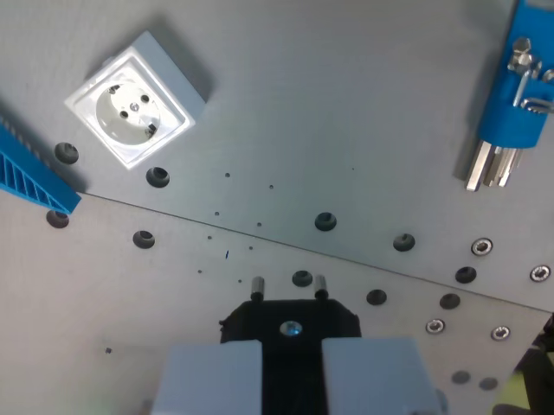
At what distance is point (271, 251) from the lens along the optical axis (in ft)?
1.462

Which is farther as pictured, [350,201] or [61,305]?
[61,305]

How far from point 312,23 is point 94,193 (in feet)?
0.688

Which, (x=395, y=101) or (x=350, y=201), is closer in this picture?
(x=395, y=101)

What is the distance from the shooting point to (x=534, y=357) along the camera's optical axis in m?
1.097

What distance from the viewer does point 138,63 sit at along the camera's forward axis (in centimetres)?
32.7

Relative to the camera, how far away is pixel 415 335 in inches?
19.25

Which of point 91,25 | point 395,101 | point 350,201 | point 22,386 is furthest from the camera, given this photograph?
point 22,386

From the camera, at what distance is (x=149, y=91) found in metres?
0.332

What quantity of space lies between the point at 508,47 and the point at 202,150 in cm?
22.6

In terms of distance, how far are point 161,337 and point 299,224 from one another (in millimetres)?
173

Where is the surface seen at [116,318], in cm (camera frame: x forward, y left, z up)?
(47.9, 14.4, -9.6)

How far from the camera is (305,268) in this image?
454 mm

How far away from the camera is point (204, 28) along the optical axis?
364mm

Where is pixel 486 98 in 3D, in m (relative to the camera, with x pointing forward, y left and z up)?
(0.387, -0.151, 0.081)

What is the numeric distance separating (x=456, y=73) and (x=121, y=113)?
0.233 metres

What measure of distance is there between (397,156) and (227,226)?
14.6 centimetres

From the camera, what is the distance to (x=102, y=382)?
51.7cm

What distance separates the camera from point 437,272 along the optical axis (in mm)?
457

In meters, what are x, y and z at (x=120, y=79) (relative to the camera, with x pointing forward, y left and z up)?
(0.330, 0.096, 0.081)

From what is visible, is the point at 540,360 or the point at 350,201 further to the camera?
the point at 540,360

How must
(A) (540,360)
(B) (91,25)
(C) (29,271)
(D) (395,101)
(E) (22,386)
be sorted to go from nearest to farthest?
1. (B) (91,25)
2. (D) (395,101)
3. (C) (29,271)
4. (E) (22,386)
5. (A) (540,360)

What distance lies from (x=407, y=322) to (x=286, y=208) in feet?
0.526
